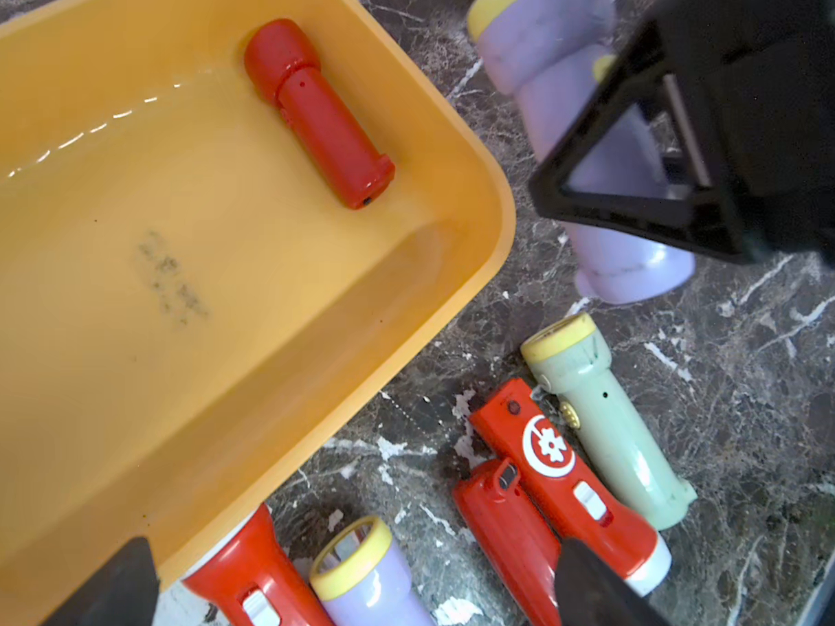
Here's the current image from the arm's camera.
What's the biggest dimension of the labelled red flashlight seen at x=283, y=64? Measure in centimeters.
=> 12.8 centimetres
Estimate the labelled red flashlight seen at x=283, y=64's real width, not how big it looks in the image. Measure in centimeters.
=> 3.6 centimetres
